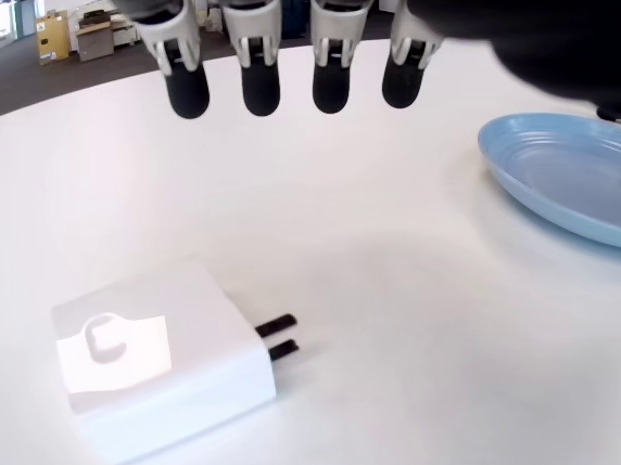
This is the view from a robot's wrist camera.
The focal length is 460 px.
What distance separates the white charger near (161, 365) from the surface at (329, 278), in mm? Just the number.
91
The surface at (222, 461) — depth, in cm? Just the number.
12.0
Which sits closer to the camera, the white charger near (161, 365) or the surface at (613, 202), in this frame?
white charger near (161, 365)
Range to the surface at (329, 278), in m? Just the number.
0.192
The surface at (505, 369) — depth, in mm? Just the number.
143
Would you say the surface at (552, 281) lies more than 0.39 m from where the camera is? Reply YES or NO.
NO.
